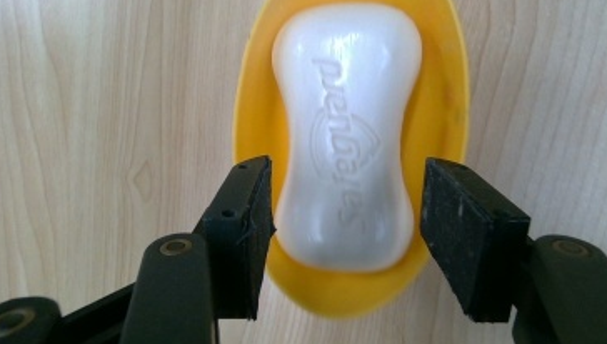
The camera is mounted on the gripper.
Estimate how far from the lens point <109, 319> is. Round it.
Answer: 7 centimetres
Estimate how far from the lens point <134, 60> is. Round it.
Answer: 18 centimetres
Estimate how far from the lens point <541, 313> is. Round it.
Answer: 6 centimetres
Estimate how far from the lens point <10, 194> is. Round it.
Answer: 21 centimetres
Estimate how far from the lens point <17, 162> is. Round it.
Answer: 21 centimetres
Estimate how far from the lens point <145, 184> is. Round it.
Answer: 19 centimetres
